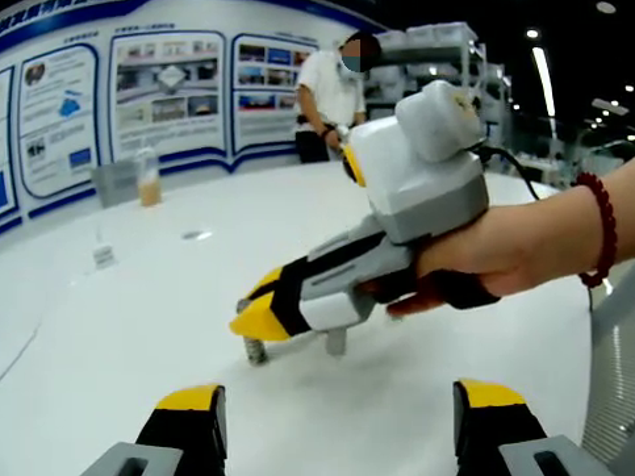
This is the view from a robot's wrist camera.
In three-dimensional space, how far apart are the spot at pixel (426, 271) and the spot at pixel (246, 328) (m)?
0.119 m or so.

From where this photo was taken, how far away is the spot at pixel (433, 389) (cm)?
It's 17.1 cm away.

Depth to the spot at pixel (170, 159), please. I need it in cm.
I'd estimate 189.9 cm.

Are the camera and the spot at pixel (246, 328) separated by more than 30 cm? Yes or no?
No

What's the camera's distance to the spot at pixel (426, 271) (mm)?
That's 144 mm.

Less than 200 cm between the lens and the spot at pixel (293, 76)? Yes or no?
No

